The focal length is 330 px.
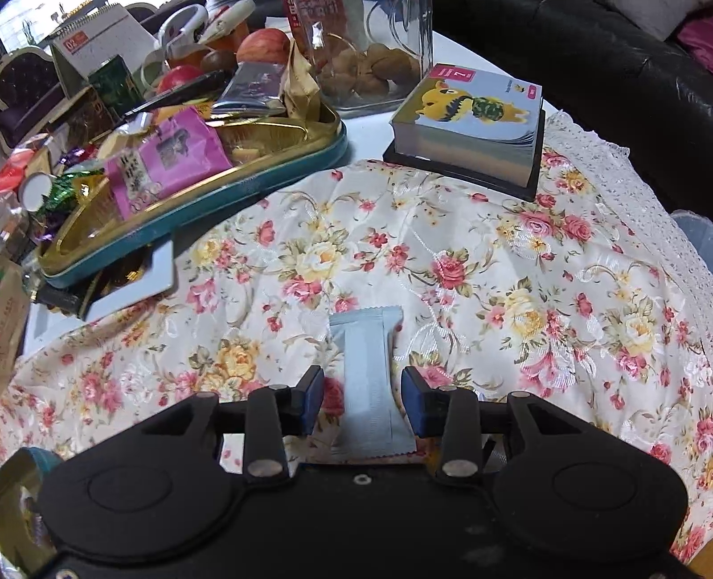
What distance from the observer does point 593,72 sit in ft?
1.38

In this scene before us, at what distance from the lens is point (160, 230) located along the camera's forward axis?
0.705 feet

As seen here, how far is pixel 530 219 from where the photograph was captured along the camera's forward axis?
0.703 ft

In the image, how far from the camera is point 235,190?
223 millimetres

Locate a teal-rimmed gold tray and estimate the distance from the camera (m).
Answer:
(214, 201), 0.221 m

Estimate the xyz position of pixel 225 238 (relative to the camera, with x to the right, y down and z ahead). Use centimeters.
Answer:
(-9.9, -3.9, 22.0)

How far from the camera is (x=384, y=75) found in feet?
0.91

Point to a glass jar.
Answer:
(379, 54)

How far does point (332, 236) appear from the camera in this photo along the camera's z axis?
0.728 ft

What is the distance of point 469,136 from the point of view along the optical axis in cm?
21.5

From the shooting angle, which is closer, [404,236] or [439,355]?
[439,355]

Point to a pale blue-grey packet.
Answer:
[368,379]

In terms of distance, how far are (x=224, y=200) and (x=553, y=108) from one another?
346 mm

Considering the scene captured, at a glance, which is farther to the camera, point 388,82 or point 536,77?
point 536,77

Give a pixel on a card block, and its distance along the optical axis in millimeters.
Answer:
[473,125], 219 millimeters

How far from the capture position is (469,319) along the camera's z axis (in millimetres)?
190

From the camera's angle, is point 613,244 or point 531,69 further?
point 531,69

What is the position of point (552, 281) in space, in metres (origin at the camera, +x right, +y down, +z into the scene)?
(0.121, -0.007, 0.191)

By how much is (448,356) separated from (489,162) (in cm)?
15.0

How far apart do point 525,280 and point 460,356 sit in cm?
6.5

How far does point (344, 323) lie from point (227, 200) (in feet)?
0.43
